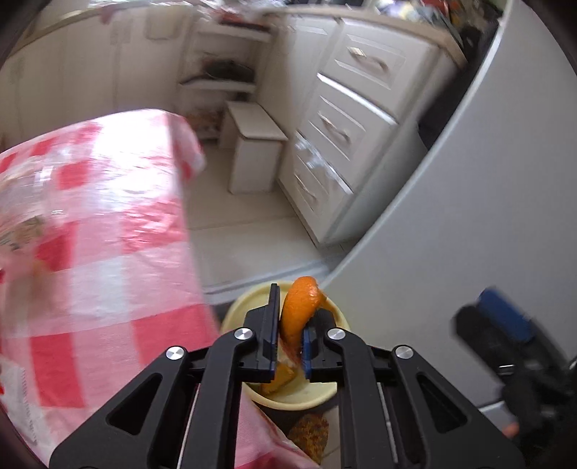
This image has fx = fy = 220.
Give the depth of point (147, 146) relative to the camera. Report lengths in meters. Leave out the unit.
0.241
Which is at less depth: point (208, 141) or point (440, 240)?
point (440, 240)
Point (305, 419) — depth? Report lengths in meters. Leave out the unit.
0.400
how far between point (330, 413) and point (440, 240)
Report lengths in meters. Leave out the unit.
0.520
